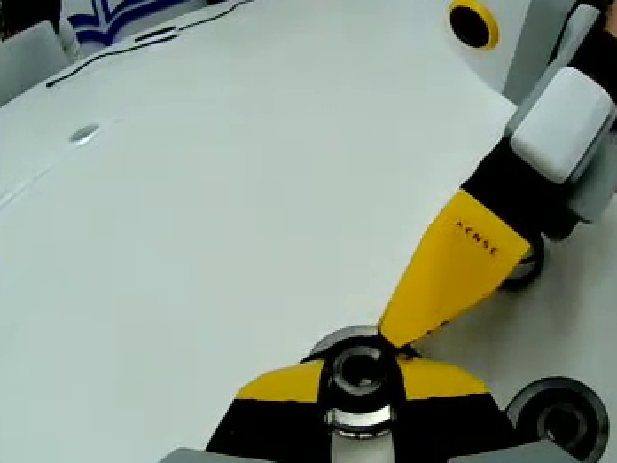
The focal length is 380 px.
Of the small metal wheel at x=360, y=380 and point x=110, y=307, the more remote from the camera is point x=110, y=307.
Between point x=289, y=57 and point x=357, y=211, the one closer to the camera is point x=357, y=211.
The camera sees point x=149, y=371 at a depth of 15.6 centimeters.
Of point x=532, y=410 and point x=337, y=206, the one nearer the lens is point x=532, y=410.
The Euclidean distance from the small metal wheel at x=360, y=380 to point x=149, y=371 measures 9.7 centimeters.
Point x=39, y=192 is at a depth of 29.7 centimeters.
